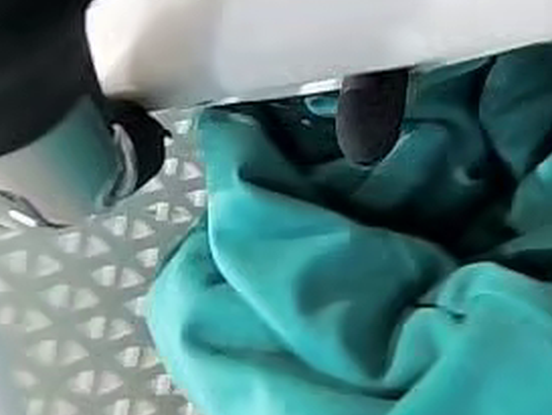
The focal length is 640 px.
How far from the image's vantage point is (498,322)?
0.419 feet

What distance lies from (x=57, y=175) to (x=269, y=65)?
4.0cm

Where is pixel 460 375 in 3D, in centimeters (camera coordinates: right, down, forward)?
(3.4, 3.1, 12.6)

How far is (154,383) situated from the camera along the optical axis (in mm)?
191

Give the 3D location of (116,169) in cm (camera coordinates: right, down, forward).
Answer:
(-2.6, -0.6, 10.3)

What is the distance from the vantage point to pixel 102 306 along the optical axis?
0.185 metres

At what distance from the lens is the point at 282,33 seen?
0.330 ft

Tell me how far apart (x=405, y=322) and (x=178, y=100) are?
6.5cm

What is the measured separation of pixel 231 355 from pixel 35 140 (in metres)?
0.075

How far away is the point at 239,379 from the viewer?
5.38 inches

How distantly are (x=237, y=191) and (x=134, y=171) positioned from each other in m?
0.036

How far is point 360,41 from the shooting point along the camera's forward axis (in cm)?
9.3

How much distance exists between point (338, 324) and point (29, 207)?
0.217ft

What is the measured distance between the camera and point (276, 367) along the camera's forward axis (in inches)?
5.33

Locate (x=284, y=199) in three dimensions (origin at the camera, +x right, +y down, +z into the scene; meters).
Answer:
(0.002, -0.002, 0.144)

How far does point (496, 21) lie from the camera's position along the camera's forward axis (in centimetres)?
7.9

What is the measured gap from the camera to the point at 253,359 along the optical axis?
0.452 ft

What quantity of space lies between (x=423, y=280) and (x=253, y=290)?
0.125 feet
